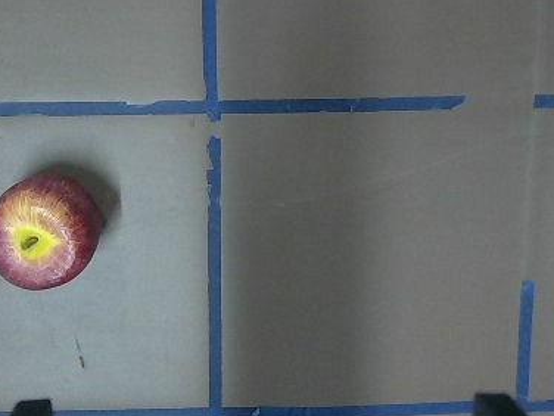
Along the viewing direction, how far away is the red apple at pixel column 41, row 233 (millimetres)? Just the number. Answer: 432
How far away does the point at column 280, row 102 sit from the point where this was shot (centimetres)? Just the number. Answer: 49.6
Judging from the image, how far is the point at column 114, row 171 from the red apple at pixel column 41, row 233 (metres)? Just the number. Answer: 0.081
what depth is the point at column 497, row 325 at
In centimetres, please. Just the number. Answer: 55.2
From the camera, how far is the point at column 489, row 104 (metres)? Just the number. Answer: 0.515
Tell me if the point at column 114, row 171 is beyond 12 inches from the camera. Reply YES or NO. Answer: YES
